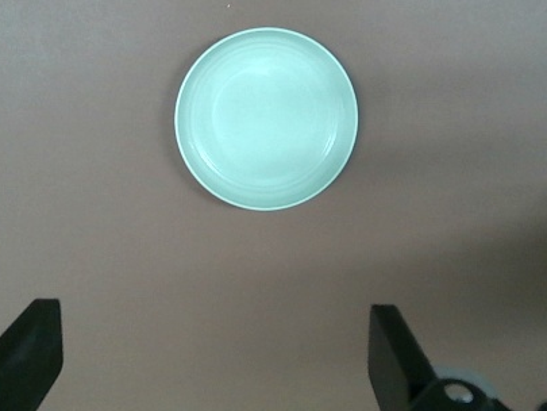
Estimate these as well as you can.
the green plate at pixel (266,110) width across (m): 0.182
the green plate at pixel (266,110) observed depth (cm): 54.0
